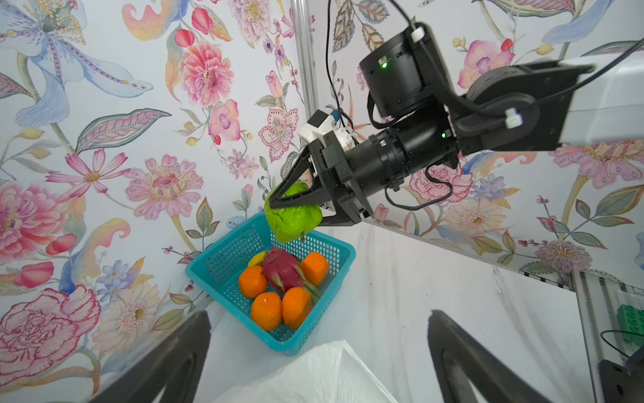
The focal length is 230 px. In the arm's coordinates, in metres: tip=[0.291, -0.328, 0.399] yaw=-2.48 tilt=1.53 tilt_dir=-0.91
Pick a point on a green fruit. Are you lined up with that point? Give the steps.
Green fruit: at (291, 221)
Spot straight below the gripper: below the picture
Offset right in the picture ≈ -0.036 m
Offset up in the picture ≈ 0.159 m
Picture right, in the arm's axes = (cos(yaw), sin(yaw)) = (cos(-2.48), sin(-2.48)) = (-0.789, -0.614)
Picture up, in the arm's axes = (-sin(yaw), cos(yaw)) = (0.614, -0.789)
Move = offset right × picture right + offset up × picture up = -0.036 × (-0.789, -0.614) + 0.159 × (0.614, -0.789) = (0.126, -0.103) m
New position = tip + move = (0.291, -0.328) + (0.126, -0.103) = (0.417, -0.431) m
Length of the move = √(0.126² + (-0.103)²) = 0.163 m
Lined up (within 0.02 m)? 0.163 ≥ 0.02, so no
